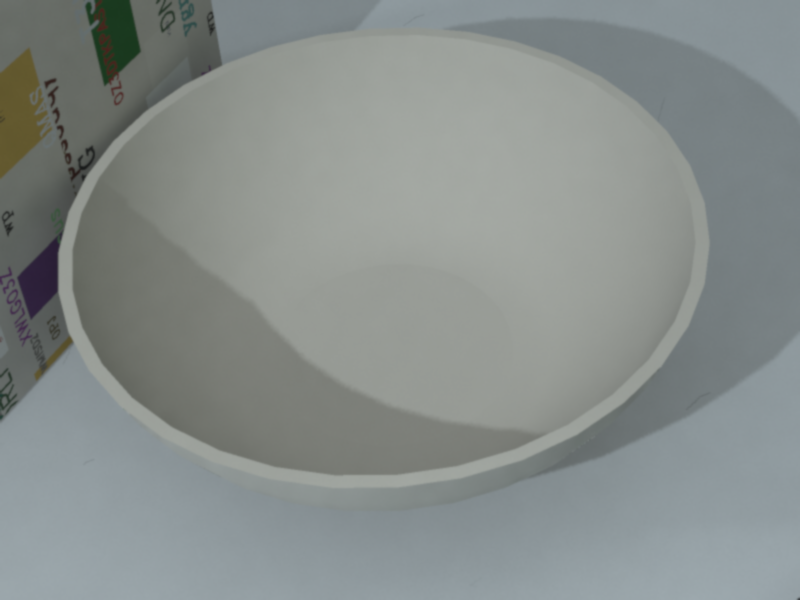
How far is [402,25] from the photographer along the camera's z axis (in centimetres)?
48.6

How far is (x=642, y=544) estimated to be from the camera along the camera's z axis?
357 mm

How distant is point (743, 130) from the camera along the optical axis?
0.446 metres

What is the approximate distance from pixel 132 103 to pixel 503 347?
10.6cm

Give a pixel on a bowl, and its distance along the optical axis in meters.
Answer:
[384, 266], 0.413 meters

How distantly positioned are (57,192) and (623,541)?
5.91 inches

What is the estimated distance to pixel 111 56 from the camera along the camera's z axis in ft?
1.247

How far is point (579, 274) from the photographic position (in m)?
0.396

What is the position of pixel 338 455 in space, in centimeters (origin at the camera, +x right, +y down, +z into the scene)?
(-1.4, 3.5, 37.2)

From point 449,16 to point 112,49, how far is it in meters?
0.138

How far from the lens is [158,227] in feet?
1.299

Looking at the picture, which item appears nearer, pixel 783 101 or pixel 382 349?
pixel 382 349

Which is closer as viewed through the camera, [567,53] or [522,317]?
[522,317]

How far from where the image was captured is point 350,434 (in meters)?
0.377

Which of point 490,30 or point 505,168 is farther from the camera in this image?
point 490,30

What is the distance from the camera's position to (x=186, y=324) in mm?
391

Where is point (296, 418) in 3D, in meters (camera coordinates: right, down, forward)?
(-0.024, 0.027, 0.381)

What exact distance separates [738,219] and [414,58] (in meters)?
0.093
